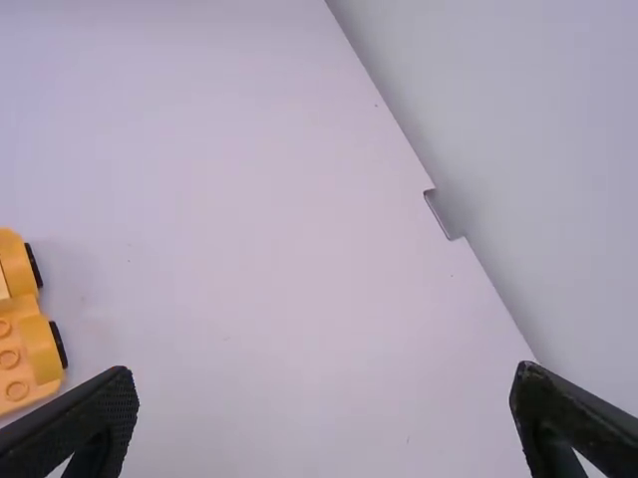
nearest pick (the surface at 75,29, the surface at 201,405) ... surface at 201,405
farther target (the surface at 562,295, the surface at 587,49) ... surface at 562,295
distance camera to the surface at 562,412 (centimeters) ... 7.4
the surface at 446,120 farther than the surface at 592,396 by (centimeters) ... 39.2
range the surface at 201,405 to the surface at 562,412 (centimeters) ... 21.5
